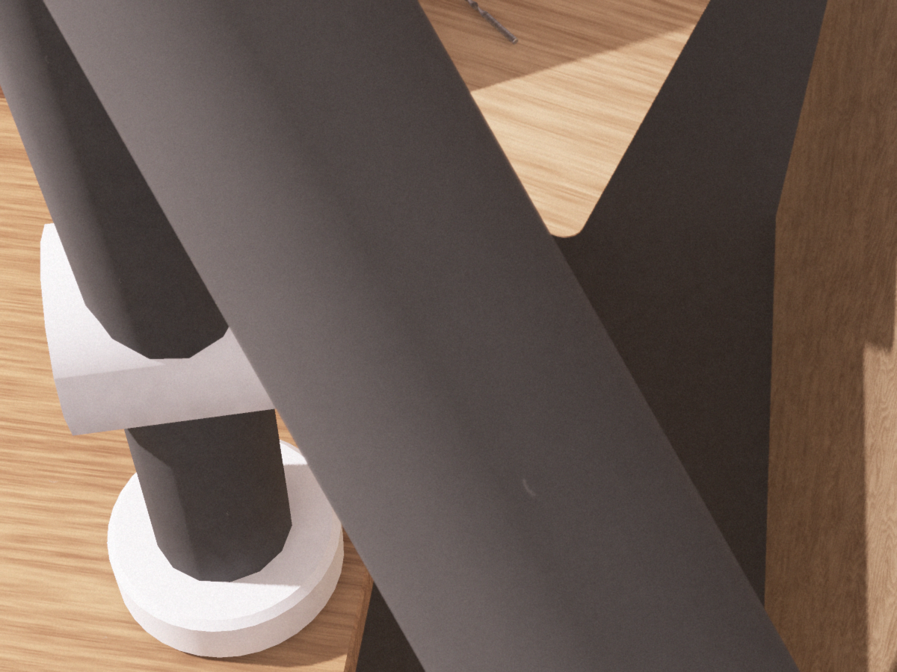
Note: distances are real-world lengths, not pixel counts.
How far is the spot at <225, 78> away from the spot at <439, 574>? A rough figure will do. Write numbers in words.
Ten centimetres.
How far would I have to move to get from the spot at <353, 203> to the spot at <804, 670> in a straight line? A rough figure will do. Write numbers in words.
One hundred sixteen centimetres.
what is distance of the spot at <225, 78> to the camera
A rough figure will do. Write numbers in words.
Thirty centimetres.
